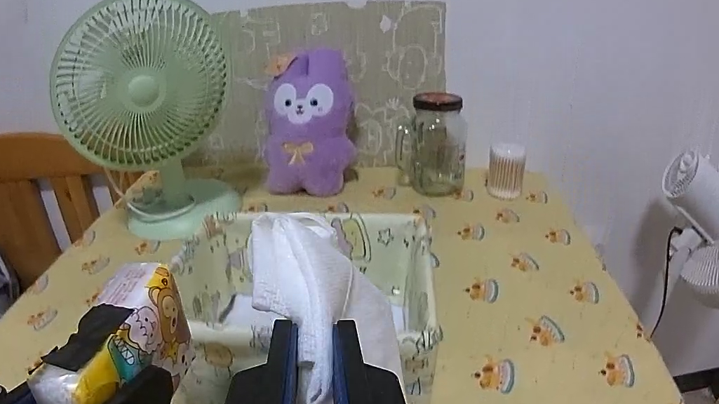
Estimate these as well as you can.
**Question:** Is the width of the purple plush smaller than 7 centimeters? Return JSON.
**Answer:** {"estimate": false}

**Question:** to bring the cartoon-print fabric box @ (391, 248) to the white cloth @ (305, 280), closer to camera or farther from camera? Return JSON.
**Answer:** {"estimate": "closer"}

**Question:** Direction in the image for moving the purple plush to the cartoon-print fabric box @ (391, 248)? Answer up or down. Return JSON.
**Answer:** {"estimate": "down"}

